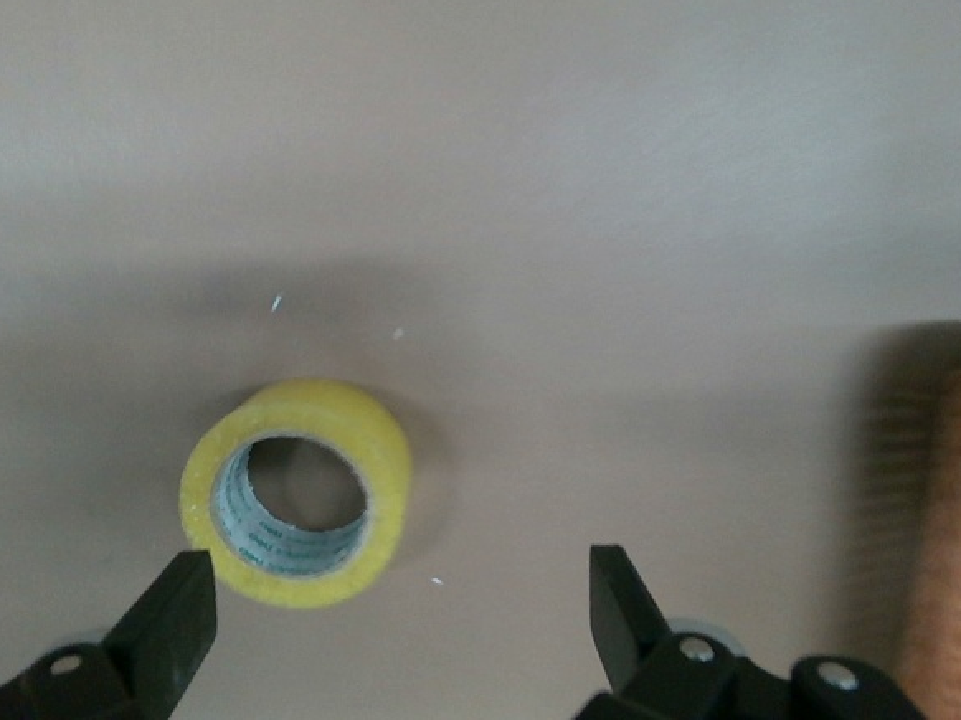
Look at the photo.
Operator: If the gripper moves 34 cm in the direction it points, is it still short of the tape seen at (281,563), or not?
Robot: No
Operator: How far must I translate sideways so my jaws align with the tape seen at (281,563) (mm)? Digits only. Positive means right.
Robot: -72
